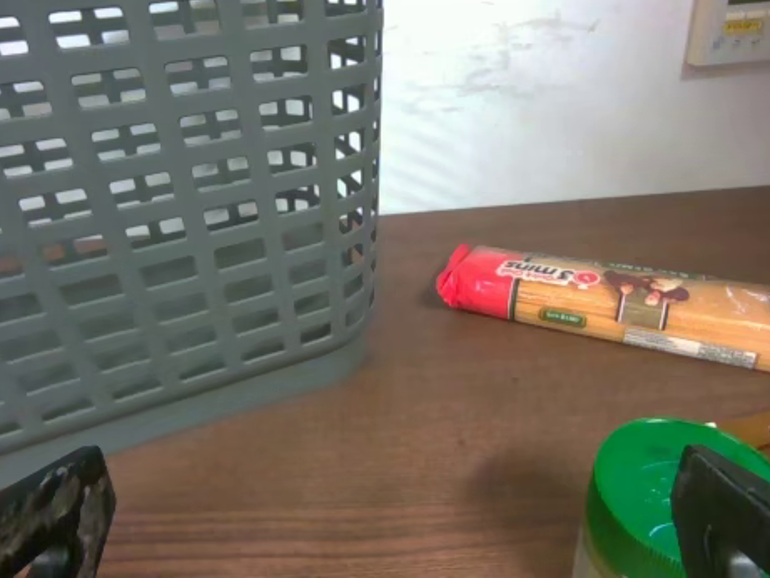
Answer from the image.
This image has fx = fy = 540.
Still short of the red-ended pasta pack near (668, 311) after the jaws advance 20cm straight ahead? (Y/N) Answer: Y.
How much lateral travel brings the tool tip in line with the red-ended pasta pack near (668, 311)? In centimetres, please. Answer: 18.5cm to the right.
